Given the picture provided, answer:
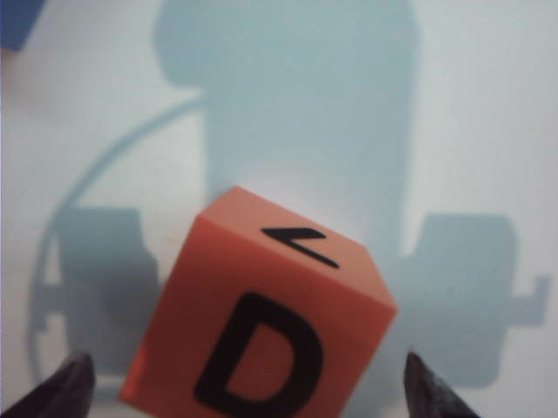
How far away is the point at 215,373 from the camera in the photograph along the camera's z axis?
3.88 inches

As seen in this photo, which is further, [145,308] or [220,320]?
[145,308]

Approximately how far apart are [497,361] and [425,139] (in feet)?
0.291

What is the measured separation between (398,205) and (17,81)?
0.469 ft

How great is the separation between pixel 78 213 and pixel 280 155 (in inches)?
3.07

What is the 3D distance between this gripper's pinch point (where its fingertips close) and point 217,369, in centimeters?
0.8

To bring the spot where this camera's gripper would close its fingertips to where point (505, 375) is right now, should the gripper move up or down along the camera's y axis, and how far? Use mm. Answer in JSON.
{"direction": "down", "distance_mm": 27}

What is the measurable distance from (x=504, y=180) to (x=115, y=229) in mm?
141

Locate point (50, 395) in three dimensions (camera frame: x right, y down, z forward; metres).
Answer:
(-0.046, 0.037, 0.078)

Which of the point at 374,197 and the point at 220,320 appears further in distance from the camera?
the point at 374,197

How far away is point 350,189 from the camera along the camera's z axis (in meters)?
0.143

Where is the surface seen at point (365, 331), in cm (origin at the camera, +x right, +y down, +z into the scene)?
(2.0, 3.0, 9.5)

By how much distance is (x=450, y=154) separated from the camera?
139 millimetres

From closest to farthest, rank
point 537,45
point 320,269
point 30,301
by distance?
point 320,269 → point 537,45 → point 30,301

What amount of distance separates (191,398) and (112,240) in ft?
0.240

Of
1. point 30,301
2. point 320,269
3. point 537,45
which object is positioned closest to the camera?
point 320,269

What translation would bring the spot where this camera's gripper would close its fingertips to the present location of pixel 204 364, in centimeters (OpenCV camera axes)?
(-1.1, 0.2, 0.2)

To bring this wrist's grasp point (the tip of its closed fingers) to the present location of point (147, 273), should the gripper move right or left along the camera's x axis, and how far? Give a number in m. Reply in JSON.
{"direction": "left", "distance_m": 0.043}

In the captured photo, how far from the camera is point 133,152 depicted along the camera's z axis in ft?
0.471

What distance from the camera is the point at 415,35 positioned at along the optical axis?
0.134 m

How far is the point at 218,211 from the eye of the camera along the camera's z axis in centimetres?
10.5

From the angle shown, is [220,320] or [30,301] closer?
[220,320]

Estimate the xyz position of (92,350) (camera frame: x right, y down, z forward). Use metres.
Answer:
(-0.075, 0.056, 0.157)

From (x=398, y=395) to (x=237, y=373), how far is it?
0.038 m

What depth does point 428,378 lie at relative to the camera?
86 mm

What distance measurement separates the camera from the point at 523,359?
0.491 ft

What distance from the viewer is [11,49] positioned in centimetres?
12.9
